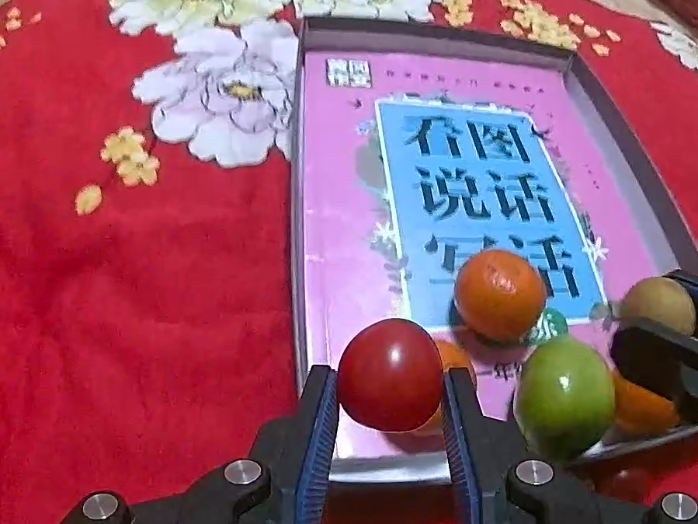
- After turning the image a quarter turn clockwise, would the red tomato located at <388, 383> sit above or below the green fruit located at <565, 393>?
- above
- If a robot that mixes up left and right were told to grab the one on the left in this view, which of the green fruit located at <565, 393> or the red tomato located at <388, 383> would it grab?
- the green fruit
